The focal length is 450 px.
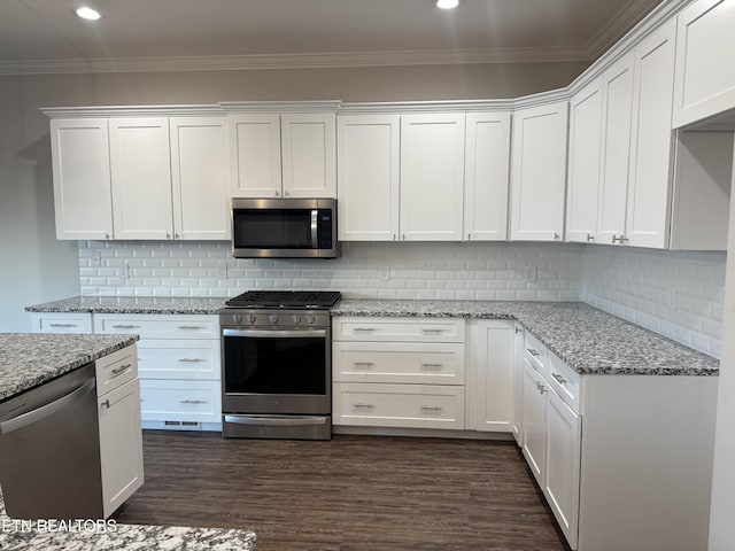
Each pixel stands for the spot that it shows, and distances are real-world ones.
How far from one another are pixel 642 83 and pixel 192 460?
332cm

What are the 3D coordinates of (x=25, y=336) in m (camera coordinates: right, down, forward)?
(-1.70, 0.31, 2.26)

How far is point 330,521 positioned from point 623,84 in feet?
8.75

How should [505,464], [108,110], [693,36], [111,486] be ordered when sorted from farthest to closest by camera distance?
1. [108,110]
2. [505,464]
3. [111,486]
4. [693,36]

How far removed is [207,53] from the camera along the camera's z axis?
3.63 metres

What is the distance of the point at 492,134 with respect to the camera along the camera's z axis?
3.31 m

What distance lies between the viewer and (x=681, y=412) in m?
1.88

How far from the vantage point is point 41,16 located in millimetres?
3021

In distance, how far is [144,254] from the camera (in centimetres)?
392

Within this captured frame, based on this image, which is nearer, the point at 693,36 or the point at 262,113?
the point at 693,36

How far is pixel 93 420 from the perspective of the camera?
6.77 ft

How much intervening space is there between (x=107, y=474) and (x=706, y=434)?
2.66 metres

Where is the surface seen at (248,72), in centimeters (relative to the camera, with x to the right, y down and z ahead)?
(-99, -168, 376)

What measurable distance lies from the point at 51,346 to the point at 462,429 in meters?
2.56

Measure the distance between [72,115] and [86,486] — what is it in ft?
9.28

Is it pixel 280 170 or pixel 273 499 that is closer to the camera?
pixel 273 499

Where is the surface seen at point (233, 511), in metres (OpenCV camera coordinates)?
(-0.72, 1.27, 2.43)

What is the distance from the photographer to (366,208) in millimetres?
3453

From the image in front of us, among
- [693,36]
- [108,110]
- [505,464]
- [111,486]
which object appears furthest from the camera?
[108,110]

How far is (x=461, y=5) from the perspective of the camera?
279 centimetres

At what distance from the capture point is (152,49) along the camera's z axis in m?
3.58

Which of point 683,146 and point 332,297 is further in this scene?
point 332,297

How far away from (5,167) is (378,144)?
3267mm
